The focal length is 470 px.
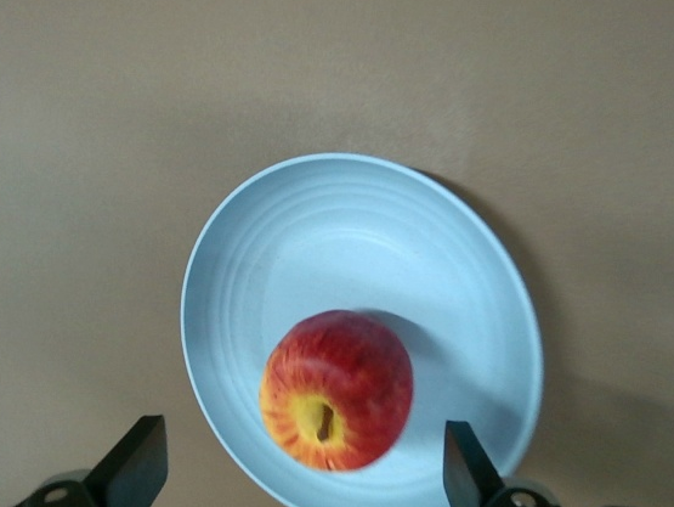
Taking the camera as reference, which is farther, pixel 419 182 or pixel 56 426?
pixel 56 426

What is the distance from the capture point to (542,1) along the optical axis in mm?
205

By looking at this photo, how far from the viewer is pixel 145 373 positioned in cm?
33.8

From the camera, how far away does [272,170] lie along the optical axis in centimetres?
24.4

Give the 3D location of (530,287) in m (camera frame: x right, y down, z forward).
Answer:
(0.090, 0.016, 0.220)

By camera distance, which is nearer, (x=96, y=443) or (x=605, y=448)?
(x=605, y=448)

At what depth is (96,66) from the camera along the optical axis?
0.320 meters

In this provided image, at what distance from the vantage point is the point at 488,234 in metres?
0.200

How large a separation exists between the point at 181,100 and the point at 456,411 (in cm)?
24.1

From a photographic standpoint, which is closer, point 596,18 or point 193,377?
point 596,18

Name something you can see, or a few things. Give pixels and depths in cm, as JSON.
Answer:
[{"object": "apple", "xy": [335, 388], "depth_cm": 19.5}, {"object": "blue plate", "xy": [309, 252], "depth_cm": 26.1}]

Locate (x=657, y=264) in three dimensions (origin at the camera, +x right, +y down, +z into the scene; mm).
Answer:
(135, 5, 197)

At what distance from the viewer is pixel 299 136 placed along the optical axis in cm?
26.2

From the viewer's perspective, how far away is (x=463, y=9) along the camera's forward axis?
218mm

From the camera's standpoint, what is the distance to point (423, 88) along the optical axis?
9.06 inches

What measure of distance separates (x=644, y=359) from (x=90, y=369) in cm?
36.7

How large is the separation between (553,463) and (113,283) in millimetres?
302

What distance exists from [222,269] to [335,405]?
118 mm
